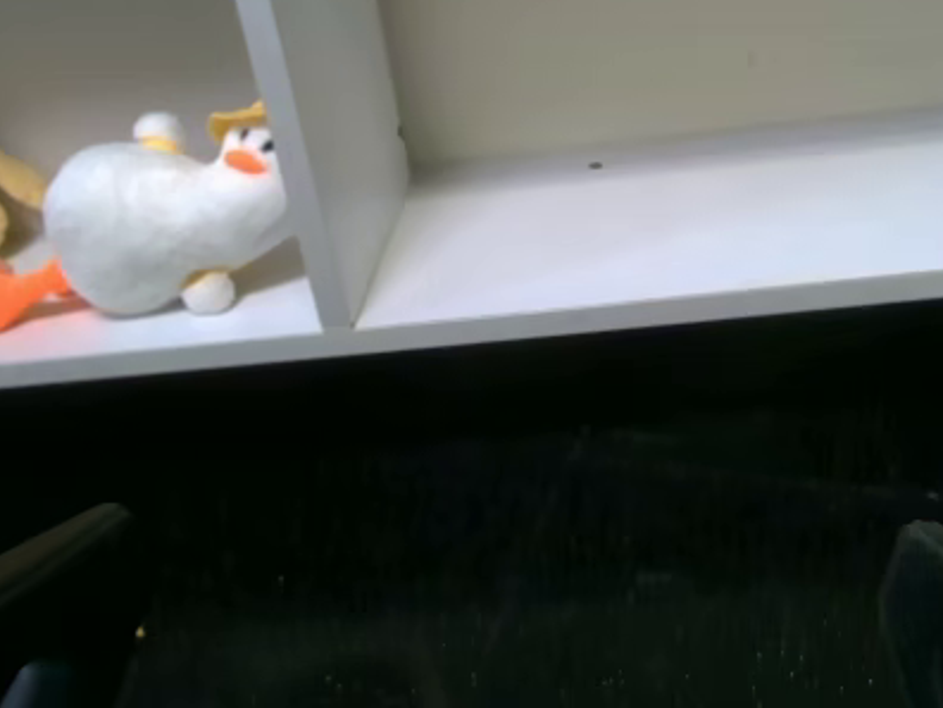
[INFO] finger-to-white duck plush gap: 279 millimetres
